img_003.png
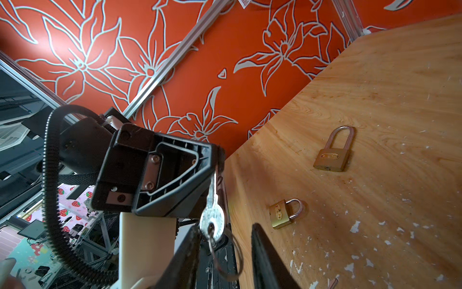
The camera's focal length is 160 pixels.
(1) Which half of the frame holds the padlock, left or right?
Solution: right
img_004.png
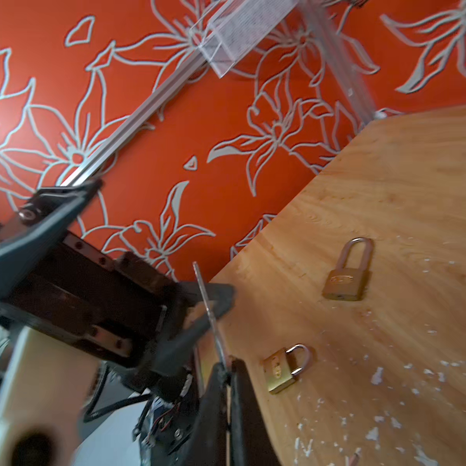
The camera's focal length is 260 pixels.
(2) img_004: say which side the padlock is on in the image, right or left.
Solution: right
